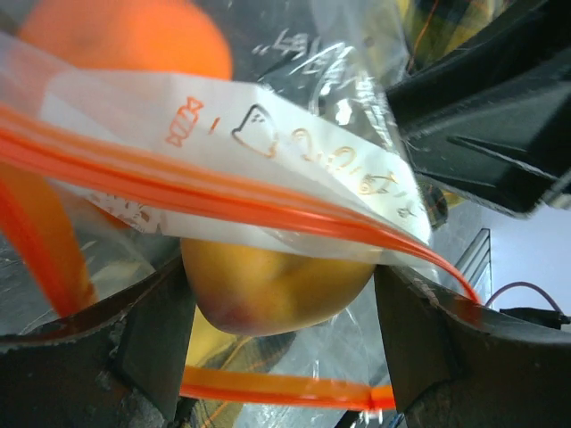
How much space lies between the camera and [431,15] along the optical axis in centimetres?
40.2

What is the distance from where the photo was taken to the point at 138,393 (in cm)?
8.7

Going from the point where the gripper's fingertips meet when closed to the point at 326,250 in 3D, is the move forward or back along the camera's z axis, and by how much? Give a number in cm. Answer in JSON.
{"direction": "back", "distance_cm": 4.8}

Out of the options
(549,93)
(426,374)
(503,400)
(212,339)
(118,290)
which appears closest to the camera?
(503,400)

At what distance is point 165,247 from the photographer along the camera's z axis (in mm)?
178

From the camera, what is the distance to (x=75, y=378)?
0.202 feet

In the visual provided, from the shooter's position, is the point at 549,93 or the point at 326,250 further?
the point at 549,93

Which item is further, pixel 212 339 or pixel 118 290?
pixel 212 339

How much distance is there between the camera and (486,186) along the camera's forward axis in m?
0.16

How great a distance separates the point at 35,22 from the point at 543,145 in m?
0.21

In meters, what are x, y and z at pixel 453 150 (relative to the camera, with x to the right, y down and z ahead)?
(0.072, -0.028, 0.152)

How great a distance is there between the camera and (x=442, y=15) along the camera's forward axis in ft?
1.29

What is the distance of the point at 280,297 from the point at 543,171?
0.411 ft

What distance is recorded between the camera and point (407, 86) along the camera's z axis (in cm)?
17.2

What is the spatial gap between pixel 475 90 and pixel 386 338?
0.13 m

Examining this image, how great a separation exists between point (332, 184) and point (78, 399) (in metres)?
0.08

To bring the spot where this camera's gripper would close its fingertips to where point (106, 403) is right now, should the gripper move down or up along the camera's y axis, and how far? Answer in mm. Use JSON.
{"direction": "down", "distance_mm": 21}

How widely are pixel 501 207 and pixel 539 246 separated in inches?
25.76

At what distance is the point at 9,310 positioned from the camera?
0.13 m

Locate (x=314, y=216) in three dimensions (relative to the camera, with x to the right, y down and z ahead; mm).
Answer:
(6, 1, 91)

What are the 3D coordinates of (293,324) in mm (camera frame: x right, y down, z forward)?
(1, 37, 115)

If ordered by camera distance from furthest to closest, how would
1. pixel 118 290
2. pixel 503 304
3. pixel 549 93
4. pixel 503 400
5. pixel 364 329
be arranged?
pixel 503 304, pixel 364 329, pixel 118 290, pixel 549 93, pixel 503 400

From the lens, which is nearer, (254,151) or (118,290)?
(254,151)

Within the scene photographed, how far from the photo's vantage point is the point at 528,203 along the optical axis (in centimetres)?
15.6

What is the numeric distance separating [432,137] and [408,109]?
0.04 metres

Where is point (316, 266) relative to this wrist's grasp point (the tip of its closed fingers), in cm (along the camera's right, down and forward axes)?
(1.0, -0.3, -4.1)

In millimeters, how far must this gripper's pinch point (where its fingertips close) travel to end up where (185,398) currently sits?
95
